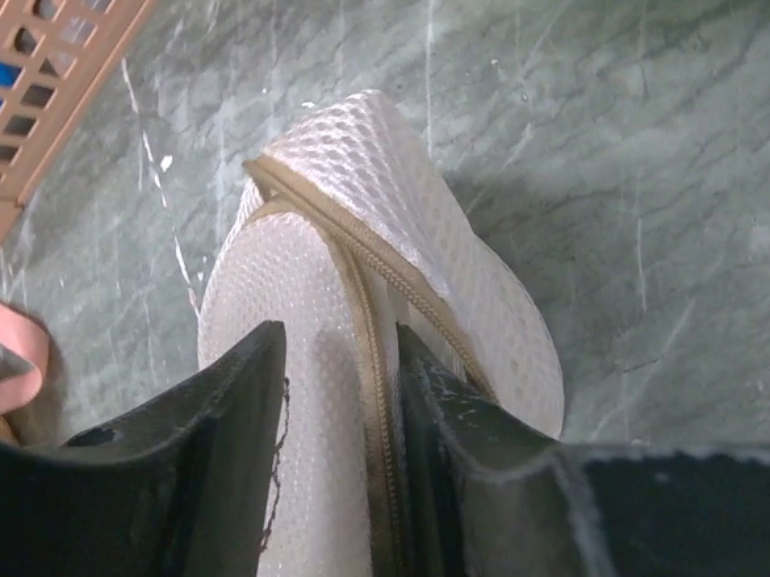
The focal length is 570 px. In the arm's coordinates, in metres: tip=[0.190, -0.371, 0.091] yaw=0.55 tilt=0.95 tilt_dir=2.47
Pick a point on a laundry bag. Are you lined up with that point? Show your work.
Laundry bag: at (383, 200)
Spot straight below the gripper: (336, 335)
Error right in the image ≈ 0.015 m
Error up in the image ≈ 0.034 m
Image right, in the arm's axes = (cos(yaw), sin(yaw)) = (cos(0.55), sin(0.55)) = (0.853, 0.523)
Image up, in the arm's axes = (-sin(yaw), cos(yaw)) = (-0.523, 0.853)
Move = error right * image right + error up * image up = 0.015 * (0.853, 0.523) + 0.034 * (-0.523, 0.853) = (-0.005, 0.037) m
New position = tip + move = (0.190, -0.371) + (-0.005, 0.037) = (0.185, -0.334) m
Distance to move = sqrt((-0.005)^2 + 0.037^2) = 0.037 m
Lined up (within 0.02 m)? 0.037 >= 0.02, so no
